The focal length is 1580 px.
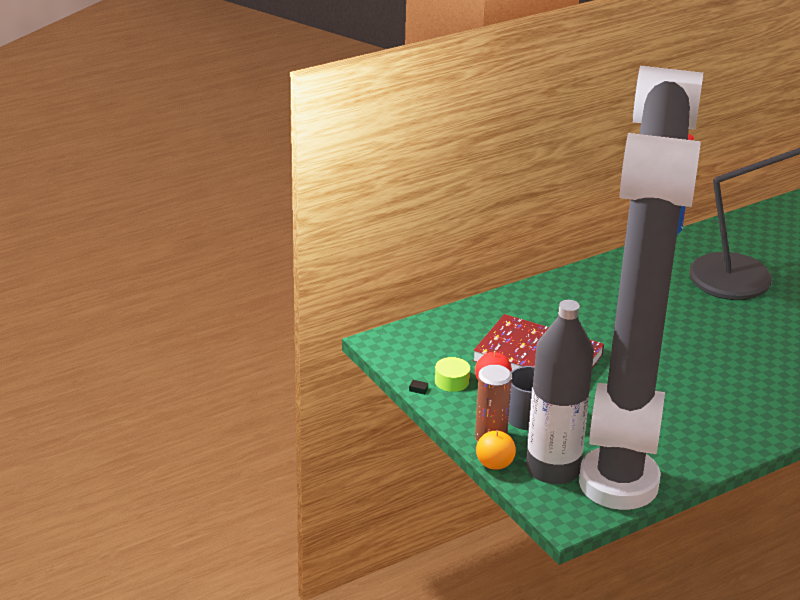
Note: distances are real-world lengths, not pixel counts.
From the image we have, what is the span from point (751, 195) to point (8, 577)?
1.814 m

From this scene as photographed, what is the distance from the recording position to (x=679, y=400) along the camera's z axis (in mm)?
2704

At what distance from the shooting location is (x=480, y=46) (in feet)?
9.409

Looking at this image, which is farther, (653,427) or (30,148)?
(30,148)

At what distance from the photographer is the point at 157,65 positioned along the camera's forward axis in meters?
5.539

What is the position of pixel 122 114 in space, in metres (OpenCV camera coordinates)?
(-0.914, -0.611, 5.217)

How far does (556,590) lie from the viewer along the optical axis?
11.127 feet

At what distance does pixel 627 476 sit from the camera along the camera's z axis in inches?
96.67

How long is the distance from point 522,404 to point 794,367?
1.754ft

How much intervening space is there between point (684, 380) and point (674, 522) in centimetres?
91.6

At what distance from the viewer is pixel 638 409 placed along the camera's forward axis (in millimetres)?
2393

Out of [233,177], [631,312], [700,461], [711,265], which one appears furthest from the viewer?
[233,177]

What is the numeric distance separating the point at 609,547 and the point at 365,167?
1148 millimetres

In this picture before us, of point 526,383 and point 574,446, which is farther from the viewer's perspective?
point 526,383

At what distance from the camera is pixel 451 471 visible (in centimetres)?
340.1

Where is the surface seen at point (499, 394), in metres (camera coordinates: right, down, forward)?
(0.158, 0.150, 2.521)

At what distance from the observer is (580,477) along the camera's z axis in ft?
8.194
